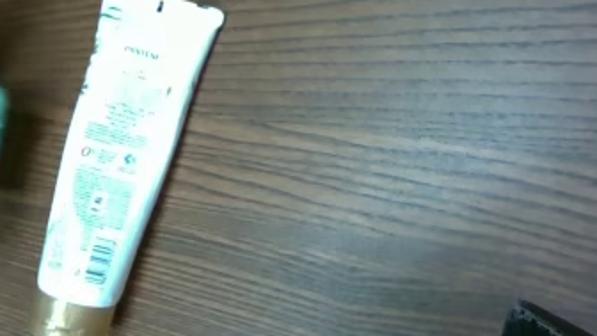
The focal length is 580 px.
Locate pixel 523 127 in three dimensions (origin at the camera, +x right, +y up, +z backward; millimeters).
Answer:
(112, 22, -308)

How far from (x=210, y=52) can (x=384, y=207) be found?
139 millimetres

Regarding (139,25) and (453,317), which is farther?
(139,25)

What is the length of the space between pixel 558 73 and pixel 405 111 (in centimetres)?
7.5

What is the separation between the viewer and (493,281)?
308 mm

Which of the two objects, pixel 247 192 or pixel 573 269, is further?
pixel 247 192

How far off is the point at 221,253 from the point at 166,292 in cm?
4.3

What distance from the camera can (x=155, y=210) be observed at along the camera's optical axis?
35.3cm

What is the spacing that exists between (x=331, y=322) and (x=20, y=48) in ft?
0.920

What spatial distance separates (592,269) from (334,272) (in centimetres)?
12.2

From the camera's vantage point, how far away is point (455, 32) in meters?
0.318

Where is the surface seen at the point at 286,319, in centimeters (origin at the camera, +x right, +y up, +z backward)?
(-0.8, -8.3, -33.1)

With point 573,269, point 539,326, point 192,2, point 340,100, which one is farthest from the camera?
point 192,2

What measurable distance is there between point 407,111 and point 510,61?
0.186ft

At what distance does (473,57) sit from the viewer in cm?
31.5

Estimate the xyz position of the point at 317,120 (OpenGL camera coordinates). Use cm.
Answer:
(1.0, 2.8, -33.3)

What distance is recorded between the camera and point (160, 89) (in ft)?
1.096

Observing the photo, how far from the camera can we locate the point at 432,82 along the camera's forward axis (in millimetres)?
319

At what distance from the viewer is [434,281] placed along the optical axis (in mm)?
314

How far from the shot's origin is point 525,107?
1.010 ft

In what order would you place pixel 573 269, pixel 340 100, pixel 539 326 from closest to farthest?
1. pixel 539 326
2. pixel 573 269
3. pixel 340 100

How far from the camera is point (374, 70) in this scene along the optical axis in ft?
1.072

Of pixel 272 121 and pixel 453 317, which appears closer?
pixel 453 317
